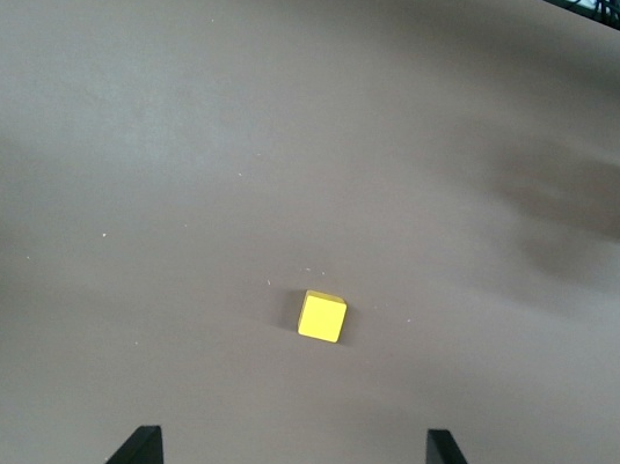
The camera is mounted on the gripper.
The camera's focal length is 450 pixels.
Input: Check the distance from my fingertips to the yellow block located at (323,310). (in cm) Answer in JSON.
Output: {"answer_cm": 38.4}
